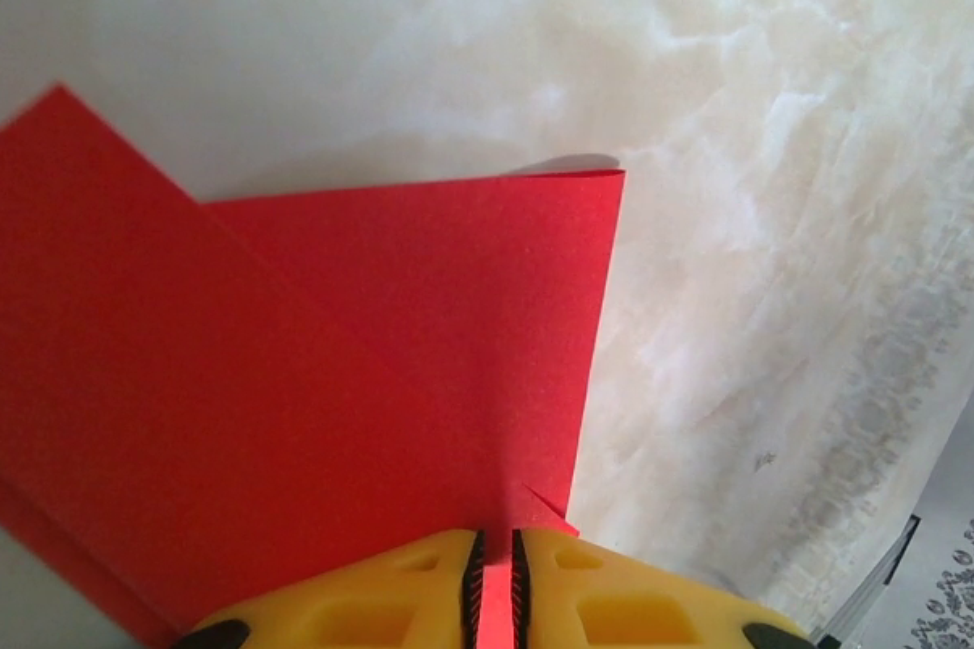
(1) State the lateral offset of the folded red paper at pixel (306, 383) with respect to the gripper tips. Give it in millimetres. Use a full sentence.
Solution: Taken left-right from the claw, the folded red paper at pixel (306, 383) is located 19 mm left.
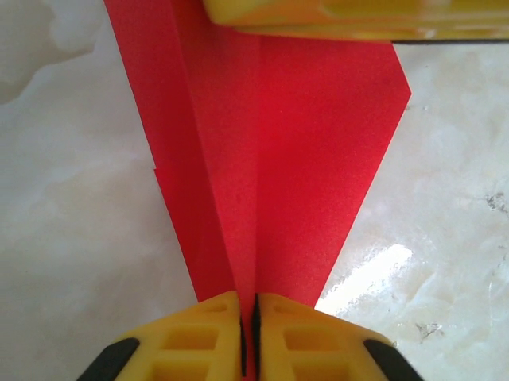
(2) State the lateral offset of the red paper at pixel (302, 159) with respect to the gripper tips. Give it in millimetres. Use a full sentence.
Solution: Taken left-right from the claw, the red paper at pixel (302, 159) is located 17 mm right.
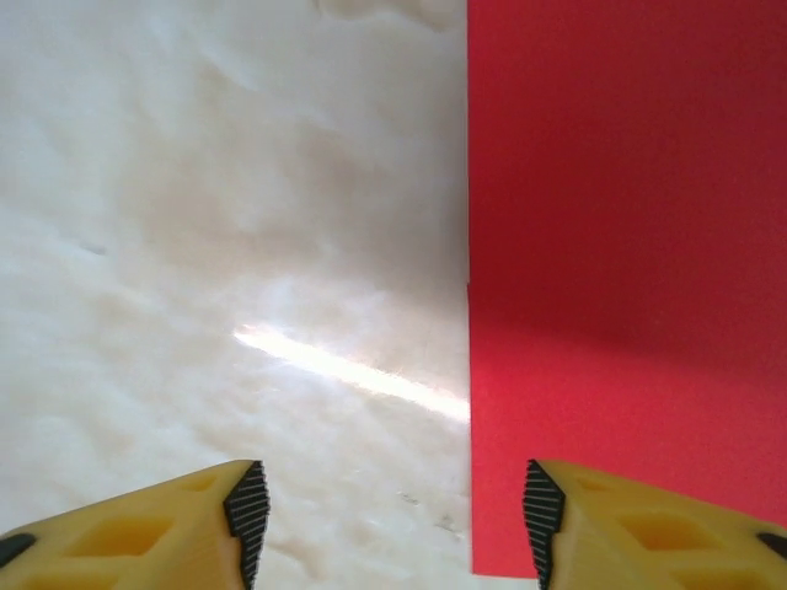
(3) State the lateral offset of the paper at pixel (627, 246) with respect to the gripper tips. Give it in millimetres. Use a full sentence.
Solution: Taken left-right from the claw, the paper at pixel (627, 246) is located 62 mm right.
